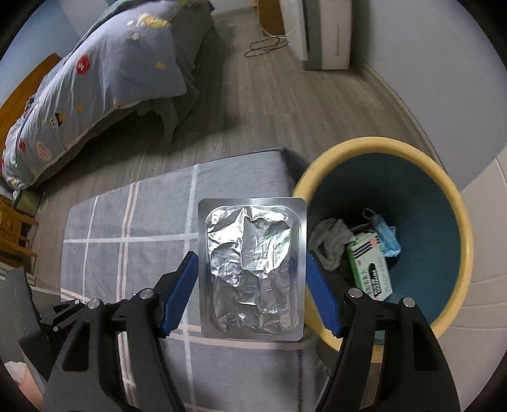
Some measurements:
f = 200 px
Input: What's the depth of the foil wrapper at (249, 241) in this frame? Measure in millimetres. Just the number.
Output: 122
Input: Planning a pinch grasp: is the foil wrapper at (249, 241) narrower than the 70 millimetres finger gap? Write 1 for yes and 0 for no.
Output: 1
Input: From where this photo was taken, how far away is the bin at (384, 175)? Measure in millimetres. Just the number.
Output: 233
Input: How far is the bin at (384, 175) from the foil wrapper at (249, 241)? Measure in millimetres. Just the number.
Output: 235
